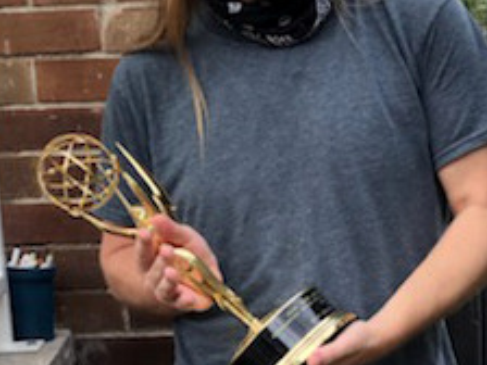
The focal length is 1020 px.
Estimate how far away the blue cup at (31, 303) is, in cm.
200.6
